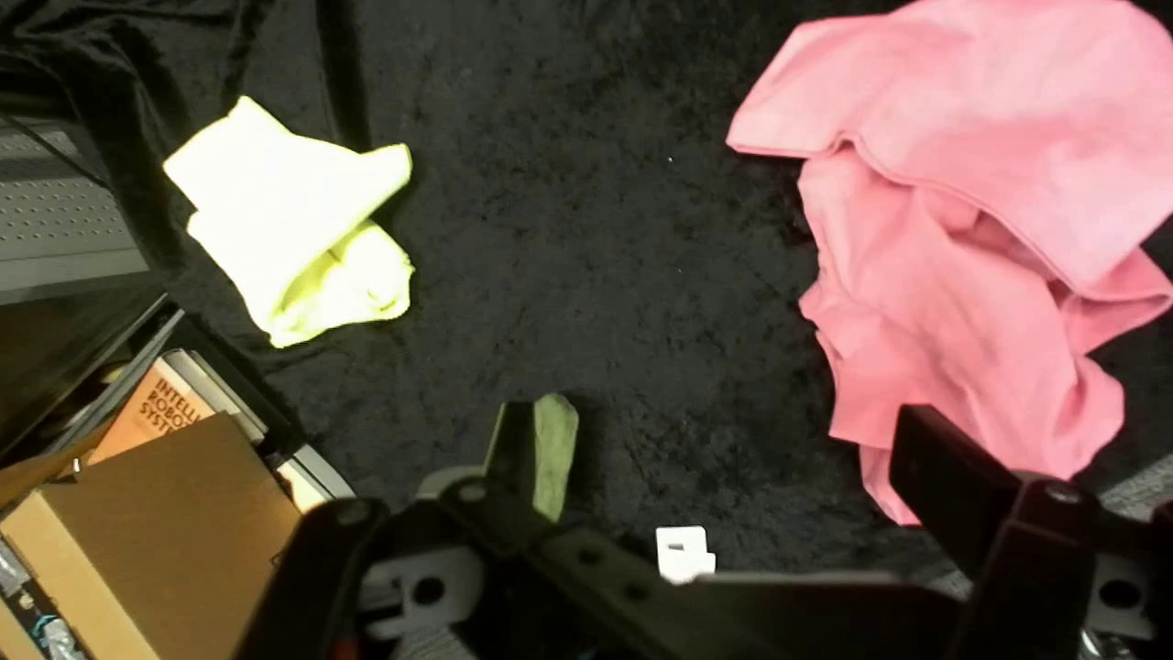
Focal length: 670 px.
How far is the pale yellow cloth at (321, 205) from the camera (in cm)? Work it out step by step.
True size ≈ 14.6 cm
Edges: (195, 239), (402, 185)
Size in the image = √((402 − 195)² + (239 − 185)²) = 214 px
Distance = focal length × true size / size in the image = 670 × 14.6 / 214 = 45.7 cm
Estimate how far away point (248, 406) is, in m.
1.002
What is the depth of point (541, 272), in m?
0.433
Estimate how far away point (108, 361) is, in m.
1.562
